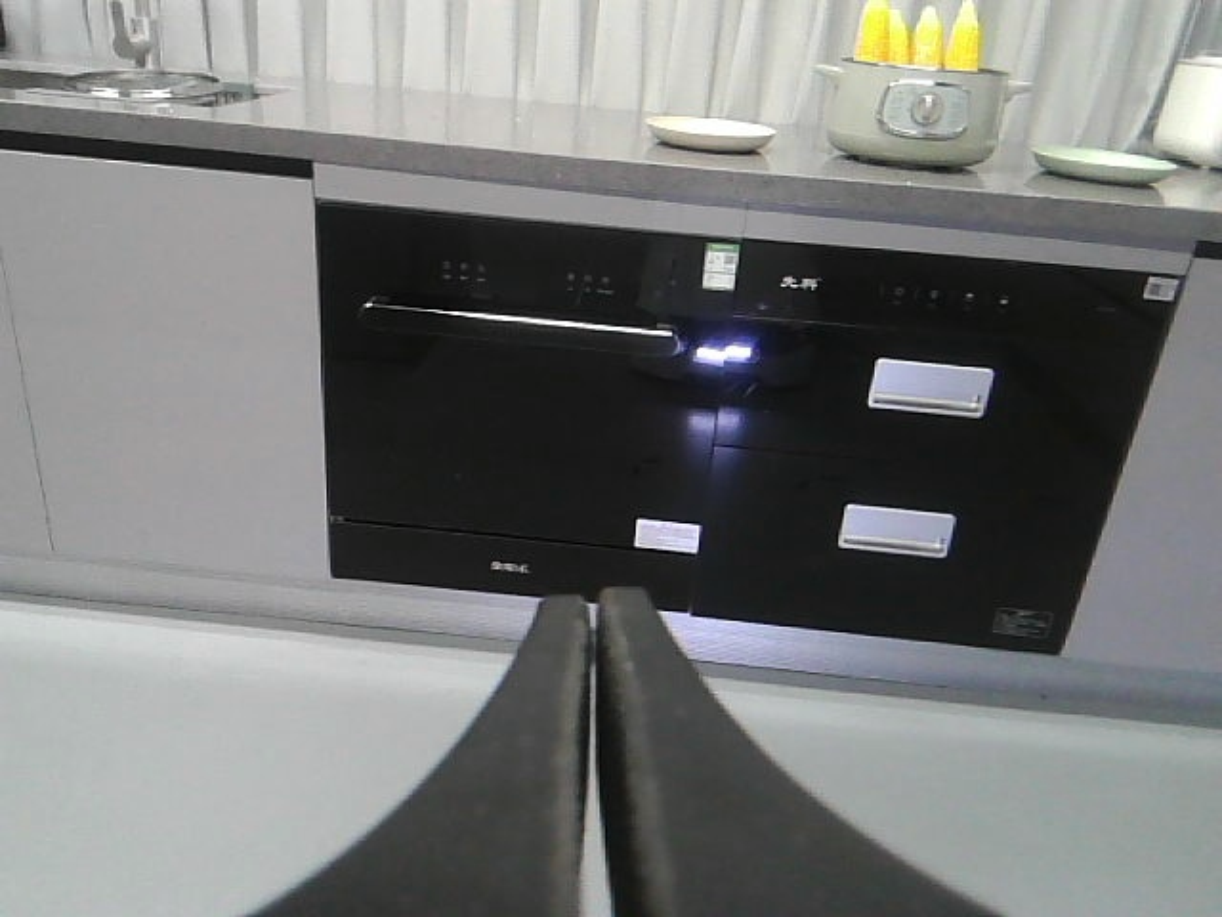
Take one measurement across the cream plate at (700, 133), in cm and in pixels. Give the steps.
Actual span ≈ 17.1 cm
Opposite edges: (651, 130), (769, 139)
Apparent span = √((769 − 651)² + (139 − 130)²) = 118 px
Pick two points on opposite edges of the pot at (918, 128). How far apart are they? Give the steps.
Actual span ≈ 12.7 cm
Opposite edges: (916, 165), (923, 68)
Apparent span = √((923 − 916)² + (165 − 68)²) = 97 px
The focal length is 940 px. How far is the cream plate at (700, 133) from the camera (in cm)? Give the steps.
Distance = focal length × actual span ÷ apparent span = 940 × 17.1 ÷ 118 = 136.2 cm
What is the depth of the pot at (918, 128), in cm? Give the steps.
Distance = focal length × actual span ÷ apparent span = 940 × 12.7 ÷ 97 = 123.1 cm
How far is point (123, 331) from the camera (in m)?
1.385
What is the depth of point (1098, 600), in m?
1.471
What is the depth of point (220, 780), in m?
1.279
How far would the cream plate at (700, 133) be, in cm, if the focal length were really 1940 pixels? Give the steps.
Distance = focal length × actual span ÷ apparent span = 1940 × 17.1 ÷ 118 = 281.1 cm
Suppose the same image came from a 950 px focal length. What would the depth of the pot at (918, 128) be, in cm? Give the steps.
Distance = focal length × actual span ÷ apparent span = 950 × 12.7 ÷ 97 = 124.4 cm
